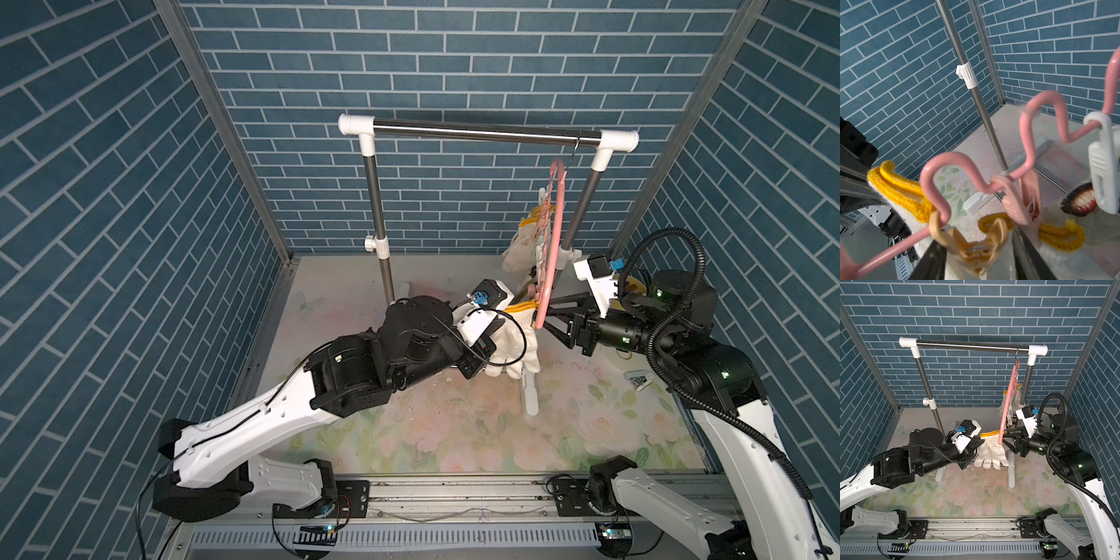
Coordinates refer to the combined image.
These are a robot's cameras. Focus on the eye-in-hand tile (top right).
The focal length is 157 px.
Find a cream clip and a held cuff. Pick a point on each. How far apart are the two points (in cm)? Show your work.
Cream clip: at (967, 247), depth ~ 8.2 cm
Held cuff: at (899, 186), depth ~ 10.8 cm
Gap across the image ~ 5.3 cm
Depth gap = 10.8 - 8.2 = 2.6 cm
Distance = sqrt(gap across the image**2 + depth gap**2) = sqrt(5.3**2 + 2.6**2) = 5.9 cm
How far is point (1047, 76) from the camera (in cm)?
66.5
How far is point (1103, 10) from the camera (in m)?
0.414
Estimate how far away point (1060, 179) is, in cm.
52.0
